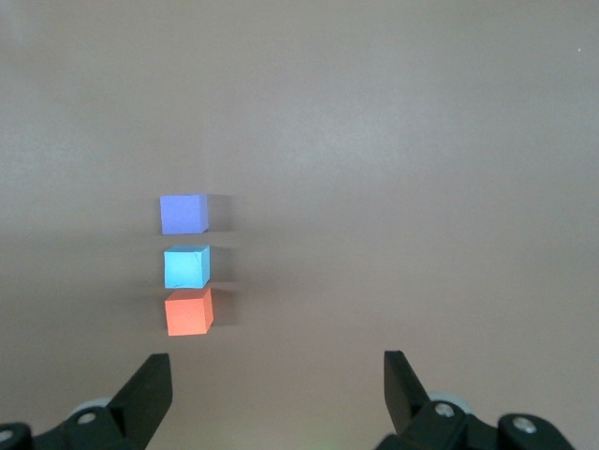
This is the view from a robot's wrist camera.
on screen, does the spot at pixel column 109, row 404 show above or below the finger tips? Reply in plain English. In the image, the spot at pixel column 109, row 404 is below the finger tips.
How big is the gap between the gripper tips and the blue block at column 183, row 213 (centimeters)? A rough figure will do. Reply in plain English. About 44 cm.
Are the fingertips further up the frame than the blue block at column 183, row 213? No.
